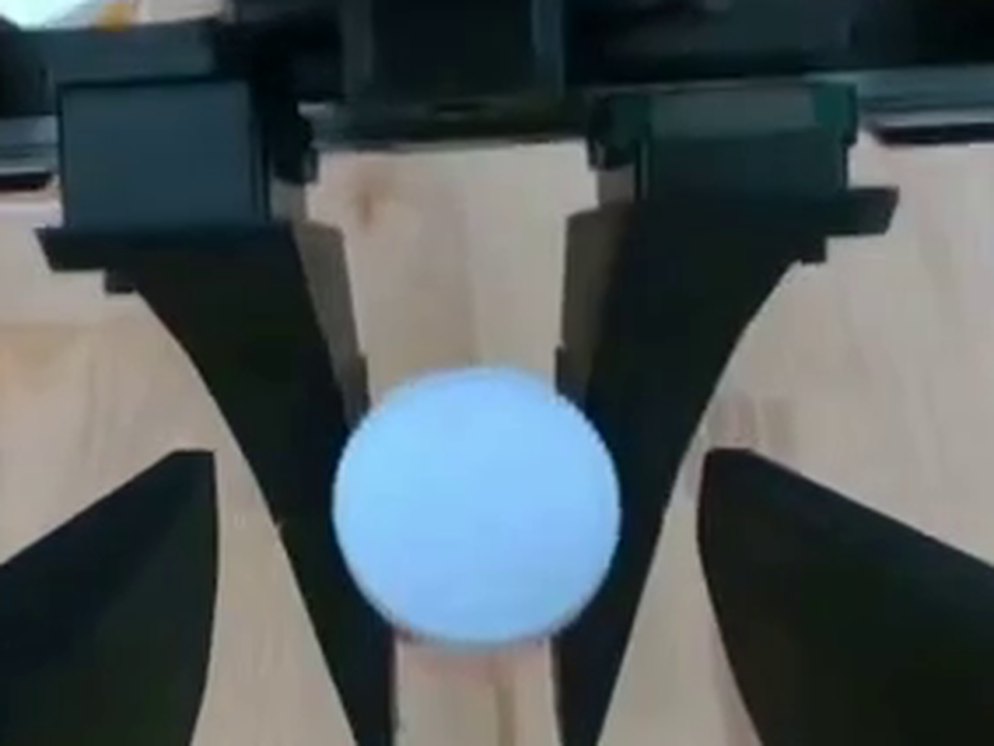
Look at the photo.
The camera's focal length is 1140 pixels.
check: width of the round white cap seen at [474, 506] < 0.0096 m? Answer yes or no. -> No
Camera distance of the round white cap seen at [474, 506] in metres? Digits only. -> 0.093
